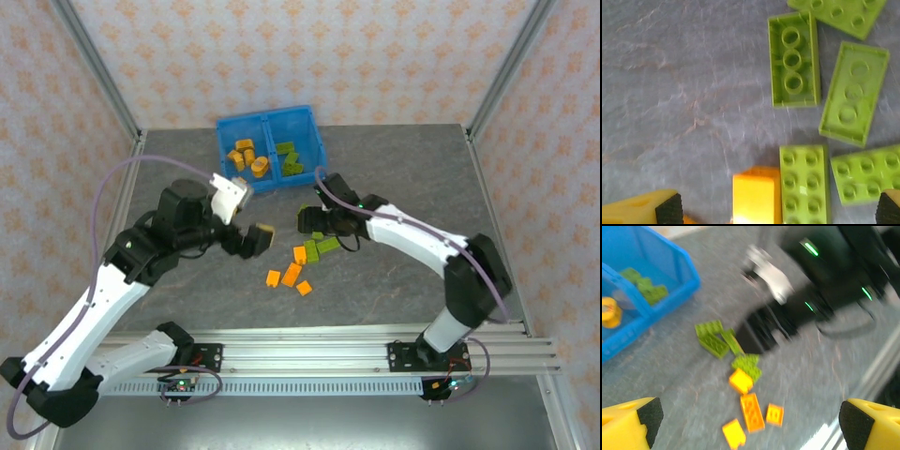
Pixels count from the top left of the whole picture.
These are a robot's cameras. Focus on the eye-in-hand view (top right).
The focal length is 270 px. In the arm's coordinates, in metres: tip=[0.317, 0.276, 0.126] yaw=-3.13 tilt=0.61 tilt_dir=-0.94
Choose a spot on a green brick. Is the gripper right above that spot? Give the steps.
Green brick: pixel (804, 190)
Spot straight below the gripper: (833, 155)
Gap right in the image ≈ -0.017 m
Gap up in the image ≈ -0.023 m
Image right, in the arm's axes = (cos(yaw), sin(yaw)) = (cos(-3.13), sin(-3.13)) = (-1.000, -0.012)
Image up, in the arm's axes = (-sin(yaw), cos(yaw)) = (0.012, -1.000)
Move = gap right × image right + gap up × image up = -0.017 × (-1.000, -0.012) + (-0.023) × (0.012, -1.000) = (0.017, 0.023) m
Goal = tip + move = (0.317, 0.276) + (0.017, 0.023) = (0.334, 0.299) m
Distance to move = √(0.017² + 0.023²) = 0.029 m
Lined up (within 0.02 m)? 0.029 ≥ 0.02, so no
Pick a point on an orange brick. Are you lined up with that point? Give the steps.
Orange brick: pixel (756, 202)
Spot straight below the gripper: (833, 155)
Gap right in the image ≈ -0.047 m
Gap up in the image ≈ -0.031 m
Image right, in the arm's axes = (cos(yaw), sin(yaw)) = (cos(-3.13), sin(-3.13)) = (-1.000, -0.012)
Image up, in the arm's axes = (-sin(yaw), cos(yaw)) = (0.012, -1.000)
Move = gap right × image right + gap up × image up = -0.047 × (-1.000, -0.012) + (-0.031) × (0.012, -1.000) = (0.047, 0.032) m
Goal = tip + move = (0.317, 0.276) + (0.047, 0.032) = (0.364, 0.308) m
Distance to move = √(0.047² + 0.032²) = 0.057 m
Lined up (within 0.02 m)? 0.057 ≥ 0.02, so no
